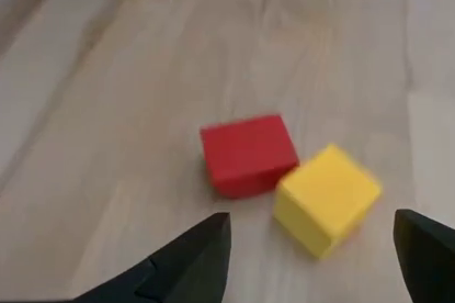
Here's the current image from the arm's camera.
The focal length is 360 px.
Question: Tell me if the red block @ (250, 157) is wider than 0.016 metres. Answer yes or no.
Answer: yes

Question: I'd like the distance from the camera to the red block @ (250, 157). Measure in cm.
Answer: roughly 15.1 centimetres

